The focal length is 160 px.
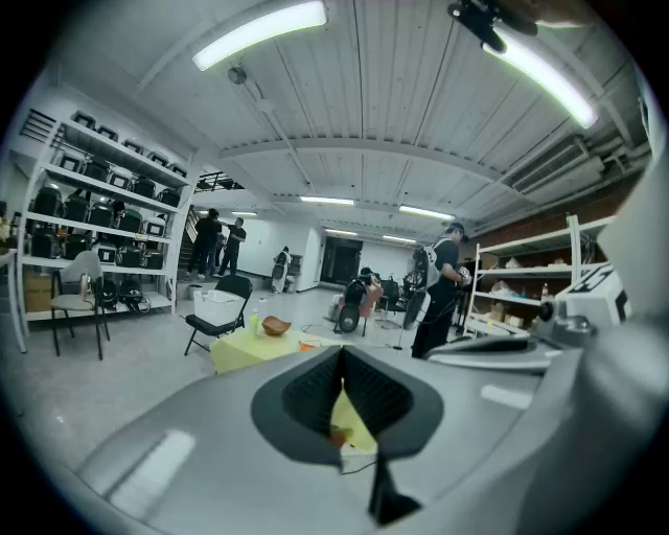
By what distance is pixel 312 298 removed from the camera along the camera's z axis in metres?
4.740

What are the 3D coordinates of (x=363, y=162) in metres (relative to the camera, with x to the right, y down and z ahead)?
(0.389, -1.803, 2.419)

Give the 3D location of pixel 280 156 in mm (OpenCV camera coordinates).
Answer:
(-1105, -2046, 2460)

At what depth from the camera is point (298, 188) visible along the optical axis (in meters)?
3.689

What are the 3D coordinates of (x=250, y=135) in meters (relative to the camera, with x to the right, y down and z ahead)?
(-1.448, -2.116, 1.888)

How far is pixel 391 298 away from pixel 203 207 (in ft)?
25.220

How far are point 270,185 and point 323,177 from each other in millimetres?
1607

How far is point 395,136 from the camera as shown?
1.713 meters

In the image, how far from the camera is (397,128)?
5.135 feet

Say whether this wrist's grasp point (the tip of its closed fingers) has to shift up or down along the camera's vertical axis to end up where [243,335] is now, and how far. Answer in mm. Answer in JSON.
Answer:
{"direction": "down", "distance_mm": 438}

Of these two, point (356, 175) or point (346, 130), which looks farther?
point (356, 175)

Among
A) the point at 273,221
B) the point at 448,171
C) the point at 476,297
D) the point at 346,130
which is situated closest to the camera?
the point at 346,130

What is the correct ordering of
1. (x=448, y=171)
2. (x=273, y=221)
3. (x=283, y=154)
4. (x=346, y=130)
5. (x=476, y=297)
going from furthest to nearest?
1. (x=273, y=221)
2. (x=476, y=297)
3. (x=283, y=154)
4. (x=448, y=171)
5. (x=346, y=130)

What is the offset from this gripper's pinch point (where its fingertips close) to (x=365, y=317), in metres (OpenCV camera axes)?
(0.403, 0.786, 2.428)

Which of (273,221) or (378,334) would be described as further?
(273,221)

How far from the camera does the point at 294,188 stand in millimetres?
3701

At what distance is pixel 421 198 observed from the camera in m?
3.128

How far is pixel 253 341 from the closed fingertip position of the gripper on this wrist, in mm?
1115

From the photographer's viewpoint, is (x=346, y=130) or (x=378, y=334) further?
(x=378, y=334)

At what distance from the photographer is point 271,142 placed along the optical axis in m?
2.030

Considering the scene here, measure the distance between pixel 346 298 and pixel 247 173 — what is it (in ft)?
11.807

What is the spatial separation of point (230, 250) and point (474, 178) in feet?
17.397

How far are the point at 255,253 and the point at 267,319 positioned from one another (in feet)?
16.107

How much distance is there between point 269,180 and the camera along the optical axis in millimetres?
3372

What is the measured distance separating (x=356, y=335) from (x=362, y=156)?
9.676ft

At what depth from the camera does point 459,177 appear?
2125mm

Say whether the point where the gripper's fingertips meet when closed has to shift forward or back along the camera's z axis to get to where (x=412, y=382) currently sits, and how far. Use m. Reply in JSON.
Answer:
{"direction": "back", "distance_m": 0.055}
